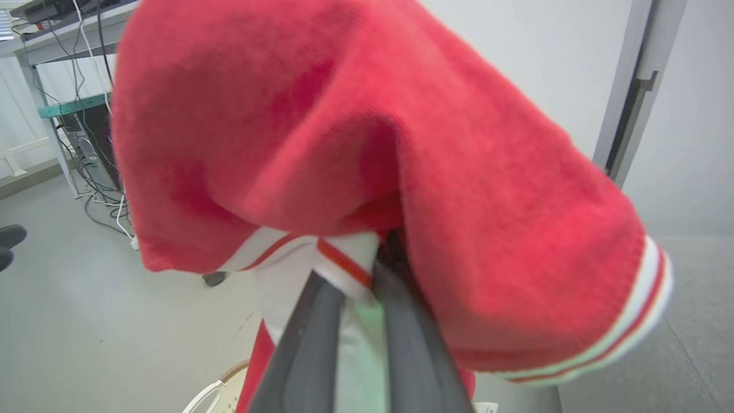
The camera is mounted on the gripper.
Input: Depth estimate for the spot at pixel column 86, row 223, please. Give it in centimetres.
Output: 127.2 centimeters
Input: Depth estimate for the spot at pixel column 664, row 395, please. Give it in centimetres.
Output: 21.6 centimeters
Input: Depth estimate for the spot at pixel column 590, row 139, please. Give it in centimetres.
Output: 54.2 centimeters
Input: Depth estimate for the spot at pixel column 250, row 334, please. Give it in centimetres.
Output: 68.0 centimeters
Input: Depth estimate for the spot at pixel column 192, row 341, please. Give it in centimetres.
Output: 68.0 centimeters
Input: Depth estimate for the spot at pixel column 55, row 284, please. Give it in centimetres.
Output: 92.4 centimeters
